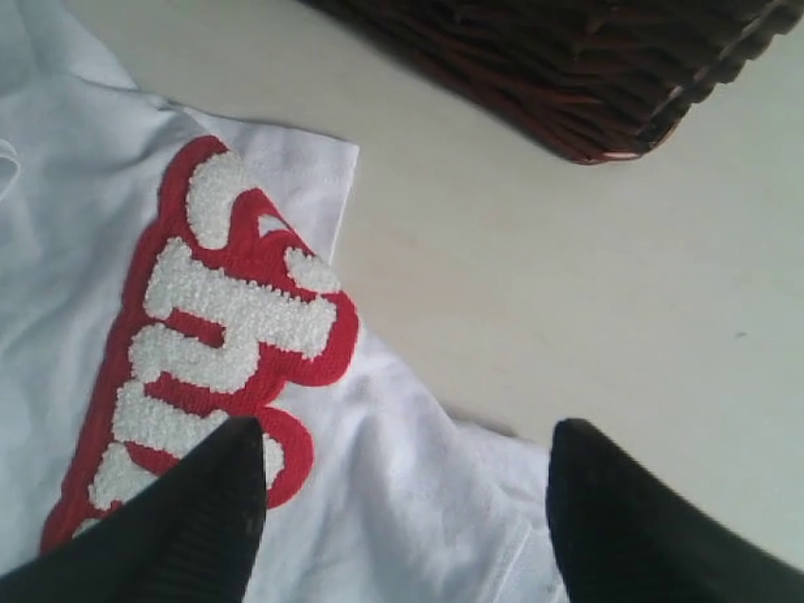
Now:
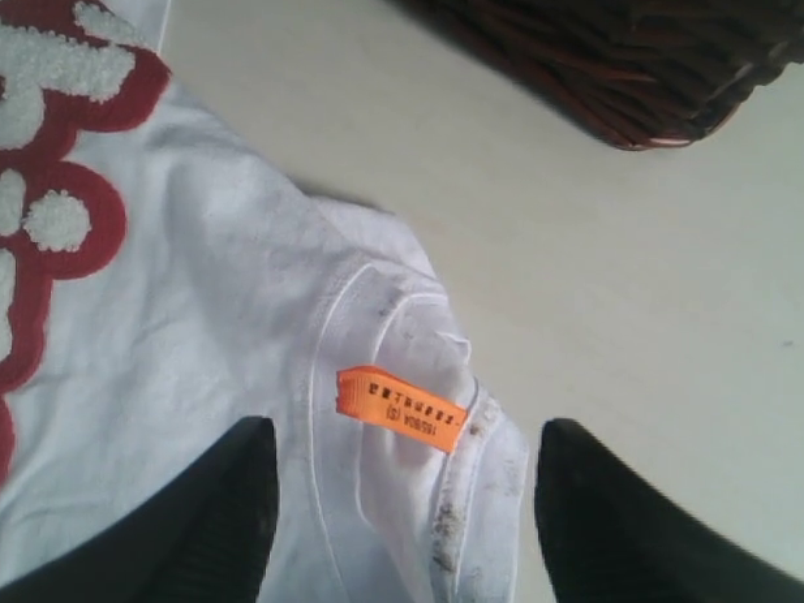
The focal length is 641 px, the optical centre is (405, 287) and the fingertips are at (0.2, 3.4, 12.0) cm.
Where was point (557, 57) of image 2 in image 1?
[514, 85]
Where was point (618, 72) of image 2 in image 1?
[567, 96]
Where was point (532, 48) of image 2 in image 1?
[490, 78]
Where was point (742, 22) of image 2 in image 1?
[666, 51]
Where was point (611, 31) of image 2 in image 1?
[558, 62]
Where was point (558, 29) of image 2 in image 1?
[512, 61]
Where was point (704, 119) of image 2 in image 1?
[650, 134]
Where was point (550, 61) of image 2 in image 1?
[509, 89]
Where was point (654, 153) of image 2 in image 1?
[609, 166]
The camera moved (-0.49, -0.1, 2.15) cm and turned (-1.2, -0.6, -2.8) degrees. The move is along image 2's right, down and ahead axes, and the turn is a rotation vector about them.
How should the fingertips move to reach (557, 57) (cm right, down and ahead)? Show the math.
Same point in image 1: (514, 85)
Lens distortion: small
With the camera's turn undone = (514, 85) rotated by (1.2, 0.6, 2.8) degrees = (532, 76)
Disparity in x = 532 - 557 = -25 px
Pixels from centre = 532 - 405 = 127 px
Depth = (focal length * move right - pixels from centre * move ahead) / disparity = (641 * (-0.49) - 127 * 2.15) / (-25) = (-314.09 - 273.05) / (-25) = -587.14 / (-25) = 23.5 cm
Right of the camera = (x - centre x) * depth / focal length = (557 - 405) * 23.5 / 641 = 5.6 cm
Down from the camera = (y - centre y) * depth / focal length = (57 - 287) * 23.5 / 641 = -8.4 cm
Offset = (right, down, depth) - fingertips = (5.6, -8.4, 23.5) - (0.2, 3.4, 12.0) = (5.4, -11.8, 11.5) cm
Between the fingers? no
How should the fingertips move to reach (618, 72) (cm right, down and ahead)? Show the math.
Same point in image 1: (567, 96)
Lens distortion: small
With the camera's turn undone = (567, 96) rotated by (1.2, 0.6, 2.8) degrees = (585, 89)
Disparity in x = 585 - 618 = -33 px
Pixels from centre = 585 - 405 = 180 px
Depth = (focal length * move right - pixels from centre * move ahead) / disparity = (641 * (-0.49) - 180 * 2.15) / (-33) = (-314.09 - 387) / (-33) = -701.09 / (-33) = 21.2 cm
Right of the camera = (x - centre x) * depth / focal length = (618 - 405) * 21.2 / 641 = 7.0 cm
Down from the camera = (y - centre y) * depth / focal length = (72 - 287) * 21.2 / 641 = -7.1 cm
Offset = (right, down, depth) - fingertips = (7.0, -7.1, 21.2) - (0.2, 3.4, 12.0) = (6.8, -10.5, 9.2) cm
Between the fingers? no
